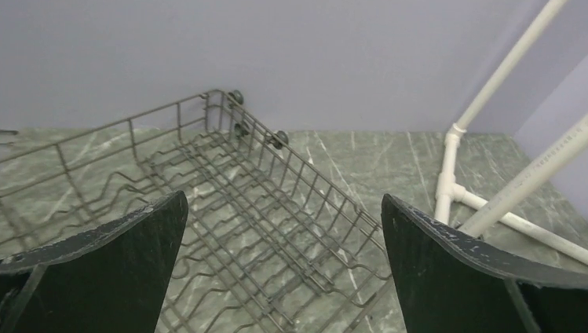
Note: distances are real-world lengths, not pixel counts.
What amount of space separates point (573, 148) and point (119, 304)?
0.427 metres

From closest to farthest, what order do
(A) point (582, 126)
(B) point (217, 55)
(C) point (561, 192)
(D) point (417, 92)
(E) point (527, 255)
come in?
(A) point (582, 126)
(B) point (217, 55)
(E) point (527, 255)
(D) point (417, 92)
(C) point (561, 192)

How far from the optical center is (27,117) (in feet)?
1.856

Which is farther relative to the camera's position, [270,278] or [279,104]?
[279,104]

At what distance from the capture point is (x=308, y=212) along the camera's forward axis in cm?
58.4

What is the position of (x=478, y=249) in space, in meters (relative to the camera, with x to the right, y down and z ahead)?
(0.047, 0.021, 0.086)

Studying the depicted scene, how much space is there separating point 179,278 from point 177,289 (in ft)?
0.049

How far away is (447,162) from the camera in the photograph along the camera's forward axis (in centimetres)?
72.6

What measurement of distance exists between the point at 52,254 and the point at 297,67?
57.6cm

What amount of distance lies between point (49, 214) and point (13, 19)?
27.2 cm

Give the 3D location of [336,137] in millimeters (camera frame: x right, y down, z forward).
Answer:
(92, -63, 737)

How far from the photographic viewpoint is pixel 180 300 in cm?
44.1

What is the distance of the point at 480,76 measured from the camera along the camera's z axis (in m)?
0.733

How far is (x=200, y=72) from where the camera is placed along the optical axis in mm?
581

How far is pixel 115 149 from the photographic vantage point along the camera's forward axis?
22.94 inches

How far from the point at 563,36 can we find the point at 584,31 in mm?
48

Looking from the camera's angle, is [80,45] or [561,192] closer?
[80,45]

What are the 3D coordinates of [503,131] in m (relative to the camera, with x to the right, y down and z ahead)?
(0.567, -0.095, 0.903)

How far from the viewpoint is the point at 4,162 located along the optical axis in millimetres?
519

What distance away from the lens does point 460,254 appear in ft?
0.268

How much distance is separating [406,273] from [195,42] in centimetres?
52.2

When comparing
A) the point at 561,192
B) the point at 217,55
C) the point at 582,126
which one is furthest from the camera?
the point at 561,192

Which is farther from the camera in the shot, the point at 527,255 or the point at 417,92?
the point at 417,92
